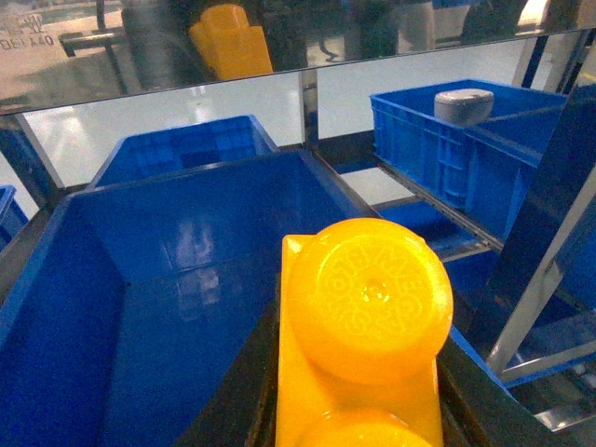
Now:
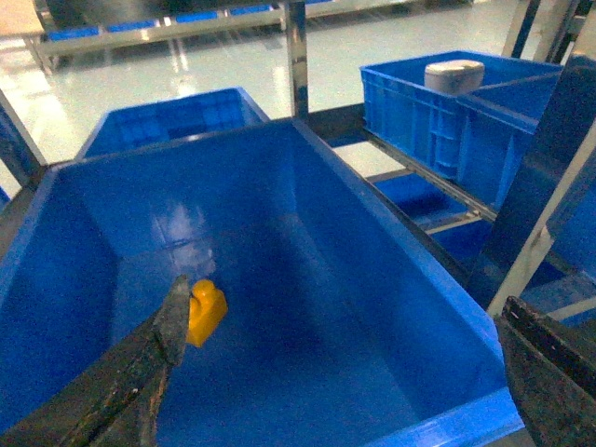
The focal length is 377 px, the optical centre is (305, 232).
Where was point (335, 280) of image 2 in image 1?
hidden
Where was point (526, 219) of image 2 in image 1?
[528, 261]
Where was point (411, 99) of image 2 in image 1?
[419, 128]
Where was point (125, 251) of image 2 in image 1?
[132, 277]
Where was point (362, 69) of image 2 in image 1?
[372, 97]
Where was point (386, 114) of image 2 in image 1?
[396, 141]
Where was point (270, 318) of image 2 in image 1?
hidden
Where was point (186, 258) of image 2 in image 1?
[192, 286]
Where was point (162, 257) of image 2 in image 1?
[168, 284]
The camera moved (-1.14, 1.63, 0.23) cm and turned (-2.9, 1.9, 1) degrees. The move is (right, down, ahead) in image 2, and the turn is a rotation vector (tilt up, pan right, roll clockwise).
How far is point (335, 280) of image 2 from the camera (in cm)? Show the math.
Match in image 1: hidden, so can't triangulate
Estimated depth ≈ 53.4 cm
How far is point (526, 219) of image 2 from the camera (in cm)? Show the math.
Match in image 1: (528, 261)
Lens distortion: small
Without the rotation = (528, 261) rotated by (2.9, -1.9, -1) degrees = (511, 238)
Shift in y = 238 - 219 = 19 px
Pixels from centre = 238 - 232 = 6 px
Depth = (focal length * move down - pixels from centre * move ahead) / shift = (377 * 1.63 - 6 * 0.23) / 19 = (614.51 - 1.38) / 19 = 613.13 / 19 = 32.3 cm
